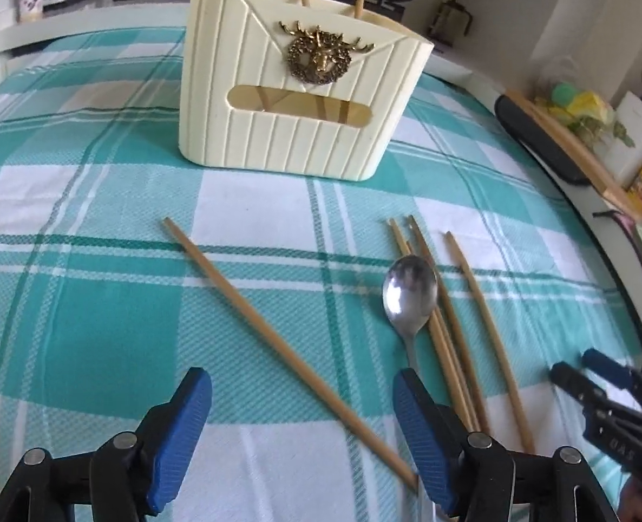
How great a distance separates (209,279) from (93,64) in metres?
0.402

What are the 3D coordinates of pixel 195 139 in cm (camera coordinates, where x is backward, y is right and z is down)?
(-20.9, -8.5, -8.5)

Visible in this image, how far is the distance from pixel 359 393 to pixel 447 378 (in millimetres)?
55

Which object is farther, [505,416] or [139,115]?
[139,115]

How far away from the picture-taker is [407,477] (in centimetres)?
12.8

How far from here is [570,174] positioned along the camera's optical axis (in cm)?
40.7

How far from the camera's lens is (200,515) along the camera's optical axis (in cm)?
9.7

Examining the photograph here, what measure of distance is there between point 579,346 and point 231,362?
290 mm

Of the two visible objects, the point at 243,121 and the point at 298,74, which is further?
the point at 243,121

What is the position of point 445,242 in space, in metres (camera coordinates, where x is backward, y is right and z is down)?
(-0.250, 0.097, -0.016)

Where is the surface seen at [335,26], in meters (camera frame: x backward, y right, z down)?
(-0.160, 0.011, -0.136)

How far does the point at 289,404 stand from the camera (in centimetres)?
13.9

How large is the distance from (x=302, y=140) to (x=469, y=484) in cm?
21.8

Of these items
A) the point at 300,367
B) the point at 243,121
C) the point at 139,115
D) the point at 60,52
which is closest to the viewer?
the point at 300,367

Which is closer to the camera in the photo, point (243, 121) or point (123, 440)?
point (123, 440)

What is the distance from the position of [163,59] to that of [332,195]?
1.085ft

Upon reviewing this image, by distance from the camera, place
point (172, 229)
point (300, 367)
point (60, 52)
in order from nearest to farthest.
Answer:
point (300, 367) → point (172, 229) → point (60, 52)

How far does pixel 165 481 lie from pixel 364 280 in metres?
0.157

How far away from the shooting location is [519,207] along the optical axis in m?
0.344

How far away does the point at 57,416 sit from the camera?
0.099m

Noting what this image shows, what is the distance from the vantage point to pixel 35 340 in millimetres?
115

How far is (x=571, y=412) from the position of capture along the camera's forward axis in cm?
18.1

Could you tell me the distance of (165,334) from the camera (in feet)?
0.468
